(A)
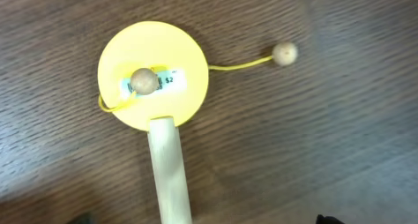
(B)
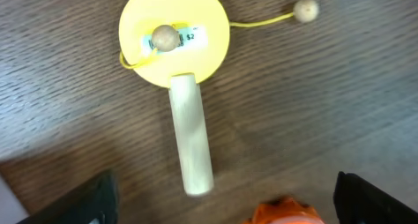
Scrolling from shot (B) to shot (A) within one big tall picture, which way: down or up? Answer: up
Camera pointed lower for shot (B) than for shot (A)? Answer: yes
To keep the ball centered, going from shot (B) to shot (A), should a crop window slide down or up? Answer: down
